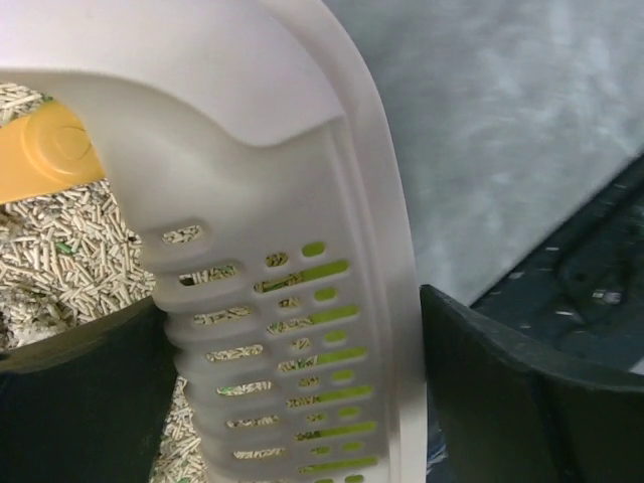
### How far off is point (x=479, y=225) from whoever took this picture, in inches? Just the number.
8.4

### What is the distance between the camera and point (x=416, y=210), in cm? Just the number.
20.4

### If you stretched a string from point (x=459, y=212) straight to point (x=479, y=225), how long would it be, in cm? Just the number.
1.5

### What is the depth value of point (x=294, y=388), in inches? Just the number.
4.6

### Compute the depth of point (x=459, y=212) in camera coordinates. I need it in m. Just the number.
0.210

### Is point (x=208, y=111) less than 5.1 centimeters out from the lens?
nope

